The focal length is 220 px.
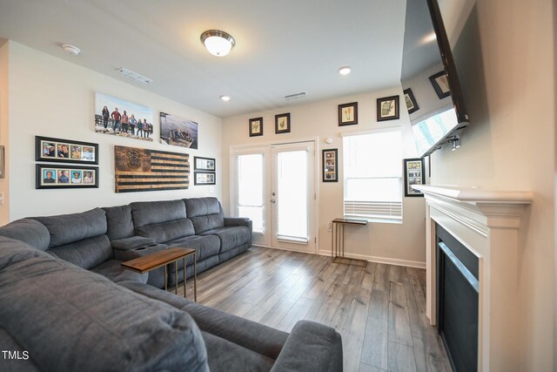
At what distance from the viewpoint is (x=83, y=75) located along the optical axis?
2.80 metres

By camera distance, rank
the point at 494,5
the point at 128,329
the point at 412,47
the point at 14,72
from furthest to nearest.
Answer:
the point at 14,72 → the point at 412,47 → the point at 494,5 → the point at 128,329

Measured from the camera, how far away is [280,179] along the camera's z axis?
436cm

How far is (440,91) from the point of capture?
115 centimetres

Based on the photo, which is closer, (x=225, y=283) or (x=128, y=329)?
(x=128, y=329)

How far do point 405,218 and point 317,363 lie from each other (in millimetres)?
3217

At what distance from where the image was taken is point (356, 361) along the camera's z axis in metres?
1.60

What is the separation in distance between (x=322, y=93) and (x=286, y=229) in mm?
2551

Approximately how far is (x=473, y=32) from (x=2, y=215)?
4234mm

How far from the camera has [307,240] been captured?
13.5 feet

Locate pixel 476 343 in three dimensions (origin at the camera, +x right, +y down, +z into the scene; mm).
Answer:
(969, 771, 1077)

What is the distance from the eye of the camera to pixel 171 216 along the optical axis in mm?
3457

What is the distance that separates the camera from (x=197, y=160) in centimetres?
442

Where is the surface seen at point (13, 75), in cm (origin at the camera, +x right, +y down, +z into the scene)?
(-274, -114, 228)

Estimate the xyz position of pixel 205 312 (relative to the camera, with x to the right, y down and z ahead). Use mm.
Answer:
(-423, 734, 1280)

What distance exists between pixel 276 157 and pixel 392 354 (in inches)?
134

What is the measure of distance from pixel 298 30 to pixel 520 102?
6.47 ft

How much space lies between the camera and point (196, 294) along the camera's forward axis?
2.48 meters

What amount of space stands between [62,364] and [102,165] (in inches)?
129

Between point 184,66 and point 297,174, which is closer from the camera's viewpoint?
point 184,66

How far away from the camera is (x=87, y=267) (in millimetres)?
2182

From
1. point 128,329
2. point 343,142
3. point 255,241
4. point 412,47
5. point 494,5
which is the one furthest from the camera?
point 255,241

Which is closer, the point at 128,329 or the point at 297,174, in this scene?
the point at 128,329
